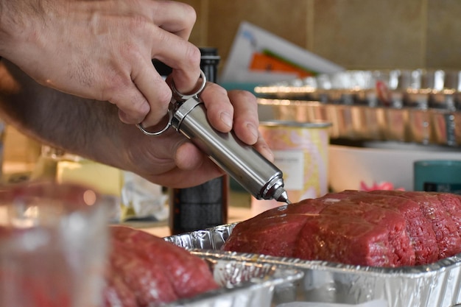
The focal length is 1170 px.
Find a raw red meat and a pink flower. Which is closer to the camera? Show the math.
Raw red meat: pixel (410, 218), depth ≈ 124.5 cm
Pink flower: pixel (378, 186), depth ≈ 180.8 cm
Comparison: 124.5 < 180.8
Closer: raw red meat
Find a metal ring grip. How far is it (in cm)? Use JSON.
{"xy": [169, 109], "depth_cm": 137.1}
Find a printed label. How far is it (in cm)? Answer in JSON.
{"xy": [291, 168], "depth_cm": 171.5}
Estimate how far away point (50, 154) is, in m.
1.834
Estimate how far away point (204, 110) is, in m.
1.353
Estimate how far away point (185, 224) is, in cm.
163.1
